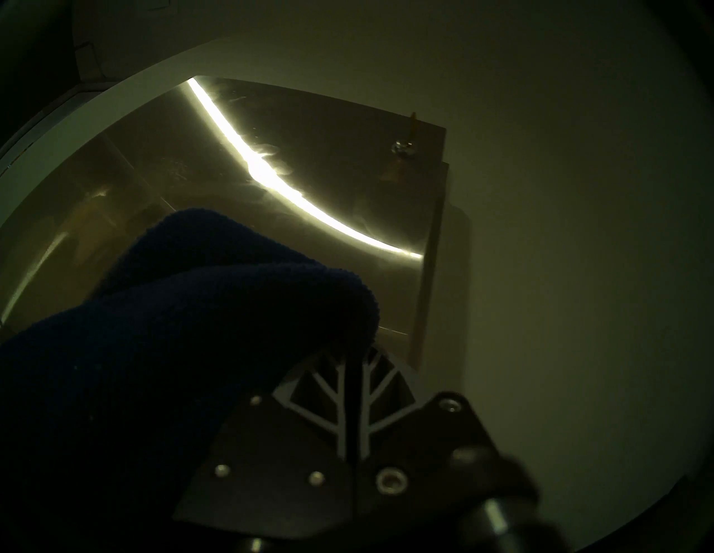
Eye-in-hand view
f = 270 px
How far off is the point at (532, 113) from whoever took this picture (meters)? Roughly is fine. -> 0.46 m
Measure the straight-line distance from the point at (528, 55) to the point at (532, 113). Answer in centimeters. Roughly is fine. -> 20 cm
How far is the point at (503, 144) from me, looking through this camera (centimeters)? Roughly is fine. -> 38 cm
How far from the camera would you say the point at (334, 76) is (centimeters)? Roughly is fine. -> 46 cm
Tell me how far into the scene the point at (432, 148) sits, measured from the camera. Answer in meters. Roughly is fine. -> 0.24 m
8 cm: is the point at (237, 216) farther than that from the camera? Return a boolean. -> True
